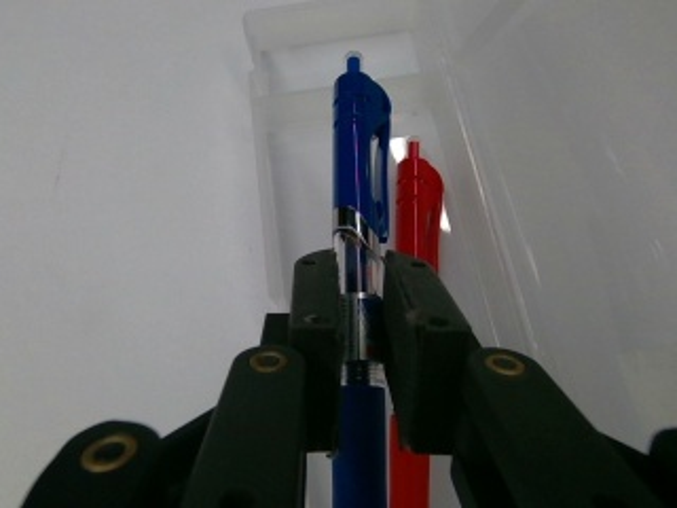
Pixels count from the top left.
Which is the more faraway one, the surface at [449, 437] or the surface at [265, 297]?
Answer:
The surface at [265, 297]
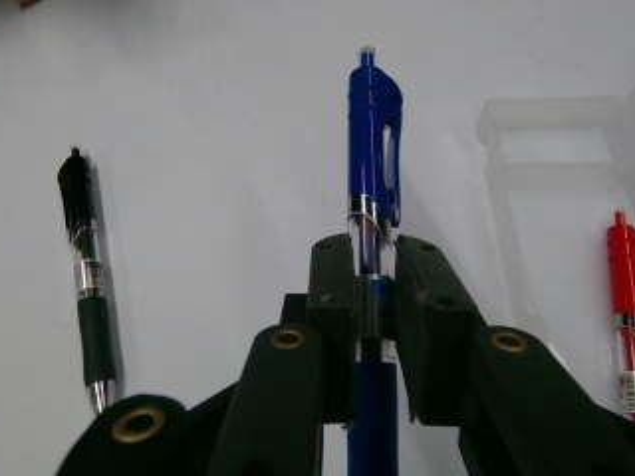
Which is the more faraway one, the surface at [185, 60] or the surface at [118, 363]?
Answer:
The surface at [185, 60]
